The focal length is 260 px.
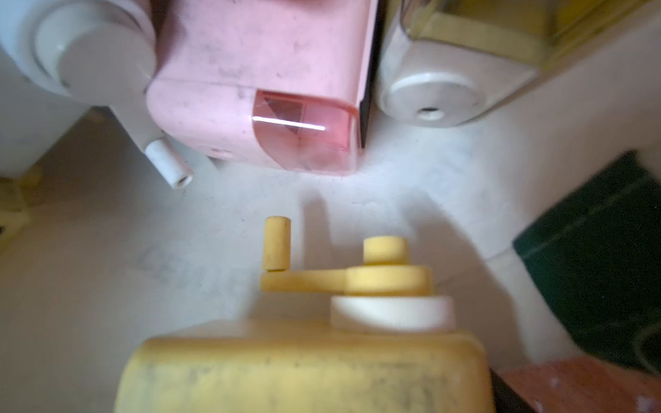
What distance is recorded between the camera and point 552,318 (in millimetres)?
116

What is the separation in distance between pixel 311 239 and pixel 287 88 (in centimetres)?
6.6

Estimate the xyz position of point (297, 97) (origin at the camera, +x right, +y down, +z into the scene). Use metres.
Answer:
(-0.011, -0.034, 0.087)

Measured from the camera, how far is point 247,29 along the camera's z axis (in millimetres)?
87

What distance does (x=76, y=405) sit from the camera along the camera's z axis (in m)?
0.137

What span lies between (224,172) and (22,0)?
0.081 metres

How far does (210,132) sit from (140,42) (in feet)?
0.098

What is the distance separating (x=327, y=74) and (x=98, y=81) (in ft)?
0.230

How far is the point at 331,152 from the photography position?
0.101m

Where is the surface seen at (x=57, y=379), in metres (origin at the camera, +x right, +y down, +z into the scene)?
(-0.148, 0.087, 0.140)

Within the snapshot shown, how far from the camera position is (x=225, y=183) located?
0.443 ft

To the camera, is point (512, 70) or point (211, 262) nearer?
point (512, 70)

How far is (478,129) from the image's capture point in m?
0.122

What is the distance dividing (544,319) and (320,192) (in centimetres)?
11.2

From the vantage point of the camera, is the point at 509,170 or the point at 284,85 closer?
the point at 284,85

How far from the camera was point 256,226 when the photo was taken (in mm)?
132

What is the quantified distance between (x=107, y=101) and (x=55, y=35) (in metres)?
0.020

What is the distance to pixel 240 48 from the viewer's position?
0.285ft

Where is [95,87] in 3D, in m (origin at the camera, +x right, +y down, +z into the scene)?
(-0.072, -0.034, 0.079)

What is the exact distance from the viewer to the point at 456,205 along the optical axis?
0.396 feet

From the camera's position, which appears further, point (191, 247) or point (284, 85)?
point (191, 247)
